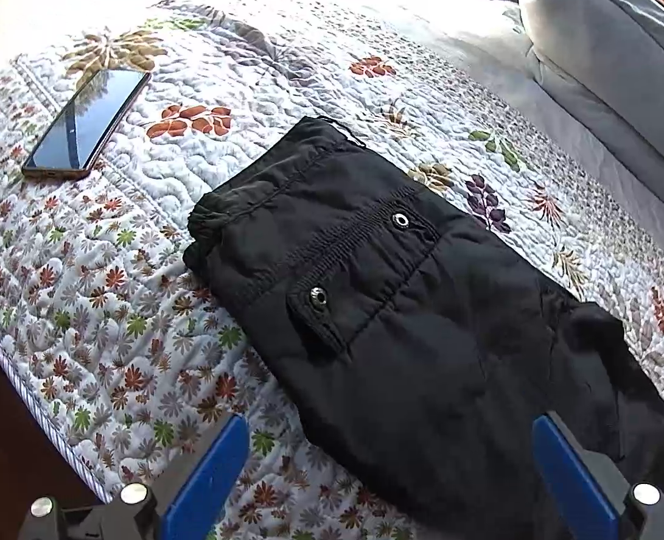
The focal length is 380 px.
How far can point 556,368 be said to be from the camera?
231mm

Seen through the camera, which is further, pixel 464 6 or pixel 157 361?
pixel 464 6

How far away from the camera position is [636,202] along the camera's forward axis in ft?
2.097

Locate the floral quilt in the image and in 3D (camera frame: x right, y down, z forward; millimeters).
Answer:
(102, 308), at (-143, 18, 198)

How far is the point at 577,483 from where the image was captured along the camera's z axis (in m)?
0.066

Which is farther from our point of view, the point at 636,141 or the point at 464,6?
the point at 464,6

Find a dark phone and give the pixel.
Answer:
(87, 122)

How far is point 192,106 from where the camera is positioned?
31.5cm

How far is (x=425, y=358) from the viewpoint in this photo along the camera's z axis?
0.651ft

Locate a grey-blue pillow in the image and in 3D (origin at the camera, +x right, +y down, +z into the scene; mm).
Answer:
(632, 77), at (662, -492, 576)

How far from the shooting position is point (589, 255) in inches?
17.36

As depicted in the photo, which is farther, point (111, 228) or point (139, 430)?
point (111, 228)

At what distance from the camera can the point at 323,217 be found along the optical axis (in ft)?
0.727

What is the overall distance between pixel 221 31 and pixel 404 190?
1.224 feet

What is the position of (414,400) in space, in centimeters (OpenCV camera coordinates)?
(4.2, 6.8, 18.3)

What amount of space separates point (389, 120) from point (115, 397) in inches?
15.87

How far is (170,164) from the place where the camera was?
0.879ft

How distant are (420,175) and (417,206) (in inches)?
5.15

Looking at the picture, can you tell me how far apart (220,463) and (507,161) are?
52.4 centimetres

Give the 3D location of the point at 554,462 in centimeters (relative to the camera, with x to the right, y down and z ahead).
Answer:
(6.1, 5.3, 8.0)
